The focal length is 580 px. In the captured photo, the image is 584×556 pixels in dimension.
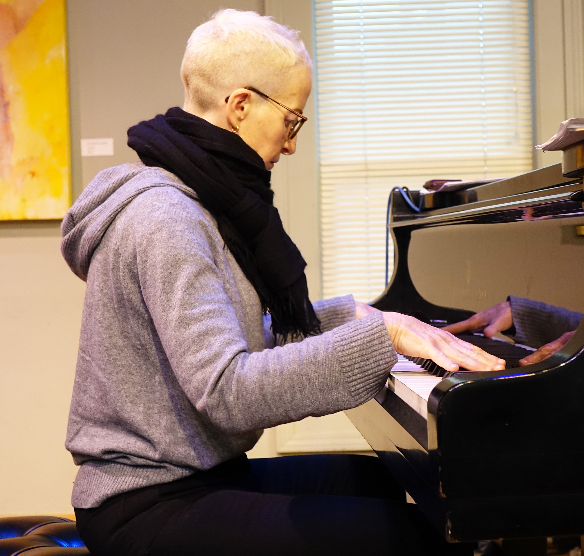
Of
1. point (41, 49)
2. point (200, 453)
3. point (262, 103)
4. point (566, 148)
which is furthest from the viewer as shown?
point (41, 49)

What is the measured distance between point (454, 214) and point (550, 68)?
1698 mm

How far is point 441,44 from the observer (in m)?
2.68

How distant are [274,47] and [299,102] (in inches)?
4.5

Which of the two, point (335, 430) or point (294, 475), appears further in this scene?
point (335, 430)

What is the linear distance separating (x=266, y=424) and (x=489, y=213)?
69 cm

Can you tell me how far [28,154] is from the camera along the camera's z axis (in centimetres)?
261

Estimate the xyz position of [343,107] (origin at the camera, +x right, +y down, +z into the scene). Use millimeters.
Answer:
(239, -789, 2701)

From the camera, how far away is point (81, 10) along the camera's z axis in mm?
2613

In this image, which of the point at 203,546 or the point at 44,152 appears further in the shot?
the point at 44,152

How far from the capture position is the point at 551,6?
259 centimetres

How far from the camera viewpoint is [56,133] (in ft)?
8.57

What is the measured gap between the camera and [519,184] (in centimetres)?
127

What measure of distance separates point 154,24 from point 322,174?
39.8 inches

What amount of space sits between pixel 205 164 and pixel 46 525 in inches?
36.1

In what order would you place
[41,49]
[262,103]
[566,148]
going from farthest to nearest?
[41,49] → [262,103] → [566,148]

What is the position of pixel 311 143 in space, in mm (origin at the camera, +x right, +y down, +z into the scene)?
(88, -614, 2654)

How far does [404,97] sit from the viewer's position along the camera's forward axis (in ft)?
8.84

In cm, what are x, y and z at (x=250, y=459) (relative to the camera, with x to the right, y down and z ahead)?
(-9, 40, 130)

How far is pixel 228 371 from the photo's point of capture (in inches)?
30.1

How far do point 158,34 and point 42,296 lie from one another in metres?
1.30

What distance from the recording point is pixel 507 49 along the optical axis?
105 inches

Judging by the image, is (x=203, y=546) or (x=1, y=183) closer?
(x=203, y=546)
